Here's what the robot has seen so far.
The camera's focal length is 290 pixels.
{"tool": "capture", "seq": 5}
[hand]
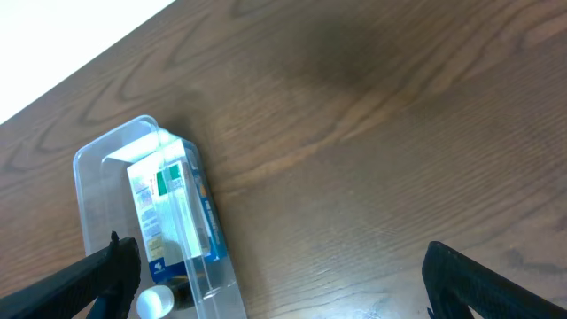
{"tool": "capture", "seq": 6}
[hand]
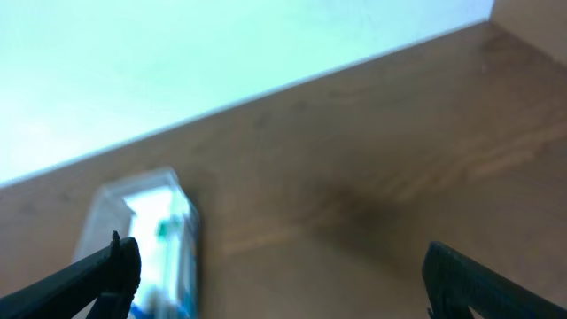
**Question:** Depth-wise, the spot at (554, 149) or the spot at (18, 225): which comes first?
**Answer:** the spot at (554, 149)

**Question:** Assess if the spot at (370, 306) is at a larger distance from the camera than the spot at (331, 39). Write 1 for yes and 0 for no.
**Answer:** 0

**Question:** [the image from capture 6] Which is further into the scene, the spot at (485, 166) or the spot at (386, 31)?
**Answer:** the spot at (386, 31)

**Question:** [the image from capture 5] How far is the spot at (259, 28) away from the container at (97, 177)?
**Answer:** about 305 millimetres

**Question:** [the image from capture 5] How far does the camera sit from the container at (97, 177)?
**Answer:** about 377 millimetres

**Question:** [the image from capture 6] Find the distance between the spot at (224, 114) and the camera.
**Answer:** about 637 millimetres

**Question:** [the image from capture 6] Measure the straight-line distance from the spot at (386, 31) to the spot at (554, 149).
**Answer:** about 362 millimetres

